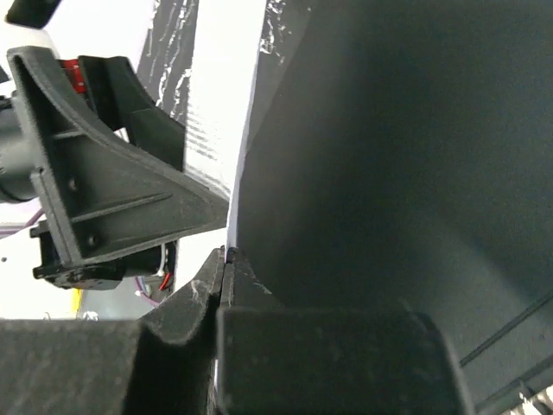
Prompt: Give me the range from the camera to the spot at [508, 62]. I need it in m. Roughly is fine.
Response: Roughly 0.19 m from the viewpoint.

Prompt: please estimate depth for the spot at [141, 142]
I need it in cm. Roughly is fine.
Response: Its depth is about 27 cm.

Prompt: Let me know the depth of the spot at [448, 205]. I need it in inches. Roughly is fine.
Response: That's 8 in.

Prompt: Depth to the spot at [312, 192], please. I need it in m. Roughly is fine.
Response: Somewhere near 0.29 m.

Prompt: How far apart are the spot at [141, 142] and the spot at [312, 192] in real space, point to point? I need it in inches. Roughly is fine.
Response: roughly 5 in

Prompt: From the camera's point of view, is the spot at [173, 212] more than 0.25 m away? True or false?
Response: false

